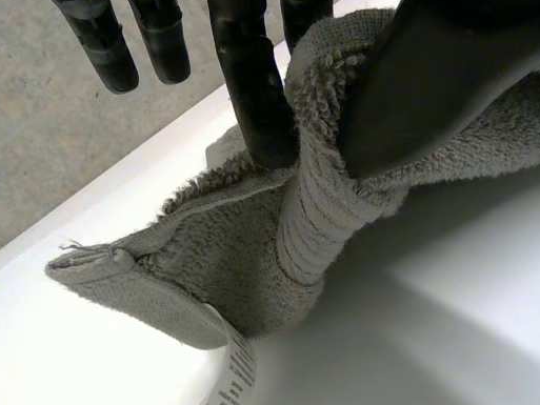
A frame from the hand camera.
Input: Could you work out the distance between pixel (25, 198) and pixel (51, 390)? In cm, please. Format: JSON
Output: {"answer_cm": 44.3}
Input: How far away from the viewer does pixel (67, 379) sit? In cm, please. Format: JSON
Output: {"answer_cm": 29.4}
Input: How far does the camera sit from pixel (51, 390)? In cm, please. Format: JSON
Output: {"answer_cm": 29.4}
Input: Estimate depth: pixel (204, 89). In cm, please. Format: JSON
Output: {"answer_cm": 71.9}
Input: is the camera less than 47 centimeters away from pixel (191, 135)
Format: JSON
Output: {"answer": false}
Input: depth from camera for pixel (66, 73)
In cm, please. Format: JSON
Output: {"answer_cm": 62.9}
